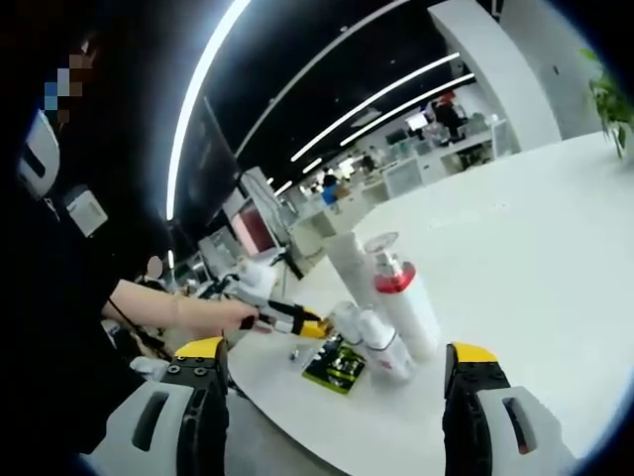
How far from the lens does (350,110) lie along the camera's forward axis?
4153mm

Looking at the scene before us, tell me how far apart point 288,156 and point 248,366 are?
5233mm

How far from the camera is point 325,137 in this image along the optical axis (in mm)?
4763

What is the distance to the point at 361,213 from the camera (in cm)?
295.3

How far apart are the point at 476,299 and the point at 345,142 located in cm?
528.2

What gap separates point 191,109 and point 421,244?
2478 millimetres

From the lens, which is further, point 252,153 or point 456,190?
point 252,153

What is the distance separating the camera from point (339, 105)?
381.5 cm

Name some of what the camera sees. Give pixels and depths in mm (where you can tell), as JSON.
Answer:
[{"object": "smaller white bottle", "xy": [381, 345], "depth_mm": 185}, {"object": "worktop", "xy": [524, 258]}, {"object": "red collar", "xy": [396, 282], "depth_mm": 193}, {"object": "taller white bottle", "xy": [349, 266], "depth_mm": 231}]

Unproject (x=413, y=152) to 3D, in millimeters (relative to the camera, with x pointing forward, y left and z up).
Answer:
(3897, -1793, 2019)

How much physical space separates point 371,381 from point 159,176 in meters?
3.737

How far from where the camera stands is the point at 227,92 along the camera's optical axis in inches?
80.28

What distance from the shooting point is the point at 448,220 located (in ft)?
1.744

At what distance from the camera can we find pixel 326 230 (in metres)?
4.018

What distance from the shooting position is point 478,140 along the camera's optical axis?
5.706 feet

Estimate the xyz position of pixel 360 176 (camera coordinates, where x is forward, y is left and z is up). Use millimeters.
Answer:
(4765, -727, 1686)

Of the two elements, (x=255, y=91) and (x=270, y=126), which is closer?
(x=255, y=91)

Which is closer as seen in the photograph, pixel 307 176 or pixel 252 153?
pixel 252 153
